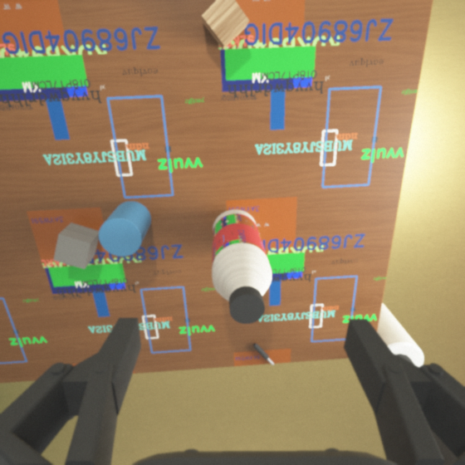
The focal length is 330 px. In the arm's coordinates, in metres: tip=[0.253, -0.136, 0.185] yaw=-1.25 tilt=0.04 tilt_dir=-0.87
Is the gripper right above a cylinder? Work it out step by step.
Cylinder: at (125, 228)
Going straight down, the gripper lands at: (224, 182)
Error right in the image ≈ -0.110 m
Error up in the image ≈ -0.038 m
Image right, in the arm's axes = (cos(yaw), sin(yaw)) = (cos(-1.25), sin(-1.25)) = (0.315, -0.949)
Image up, in the arm's axes = (-sin(yaw), cos(yaw)) = (0.949, 0.315)
Move = error right × image right + error up × image up = -0.110 × (0.315, -0.949) + (-0.038) × (0.949, 0.315) = (-0.071, 0.092) m
Target = tip + move = (0.253, -0.136) + (-0.071, 0.092) = (0.182, -0.044) m
Length of the move = √((-0.071)² + 0.092²) = 0.116 m
Lined up (within 0.02 m)? 0.116 ≥ 0.02, so no
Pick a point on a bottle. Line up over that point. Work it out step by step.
Bottle: at (240, 265)
Going straight down, the gripper lands at: (224, 182)
Error right in the image ≈ 0.011 m
Error up in the image ≈ -0.045 m
Image right, in the arm's axes = (cos(yaw), sin(yaw)) = (cos(-1.25), sin(-1.25)) = (0.315, -0.949)
Image up, in the arm's axes = (-sin(yaw), cos(yaw)) = (0.949, 0.315)
Move = error right × image right + error up × image up = 0.011 × (0.315, -0.949) + (-0.045) × (0.949, 0.315) = (-0.039, -0.025) m
Target = tip + move = (0.253, -0.136) + (-0.039, -0.025) = (0.214, -0.161) m
Length of the move = √((-0.039)² + (-0.025)²) = 0.046 m
Lined up already (within 0.02 m)? 0.046 ≥ 0.02, so no
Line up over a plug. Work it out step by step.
Plug: at (262, 353)
Going straight down, the gripper lands at: (224, 182)
Error right in the image ≈ 0.063 m
Error up in the image ≈ -0.270 m
Image right, in the arm's axes = (cos(yaw), sin(yaw)) = (cos(-1.25), sin(-1.25)) = (0.315, -0.949)
Image up, in the arm's axes = (-sin(yaw), cos(yaw)) = (0.949, 0.315)
Move = error right × image right + error up × image up = 0.063 × (0.315, -0.949) + (-0.270) × (0.949, 0.315) = (-0.236, -0.145) m
Target = tip + move = (0.253, -0.136) + (-0.236, -0.145) = (0.017, -0.281) m
Length of the move = √((-0.236)² + (-0.145)²) = 0.277 m
Lined up already (within 0.02 m)? 0.277 ≥ 0.02, so no
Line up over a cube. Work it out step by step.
Cube: at (225, 21)
Going straight down, the gripper lands at: (224, 182)
Error right in the image ≈ -0.002 m
Error up in the image ≈ 0.165 m
Image right, in the arm's axes = (cos(yaw), sin(yaw)) = (cos(-1.25), sin(-1.25)) = (0.315, -0.949)
Image up, in the arm's axes = (-sin(yaw), cos(yaw)) = (0.949, 0.315)
Move = error right × image right + error up × image up = -0.002 × (0.315, -0.949) + 0.165 × (0.949, 0.315) = (0.156, 0.054) m
Target = tip + move = (0.253, -0.136) + (0.156, 0.054) = (0.409, -0.082) m
Length of the move = √(0.156² + 0.054²) = 0.165 m
Lined up already (within 0.02 m)? 0.165 ≥ 0.02, so no
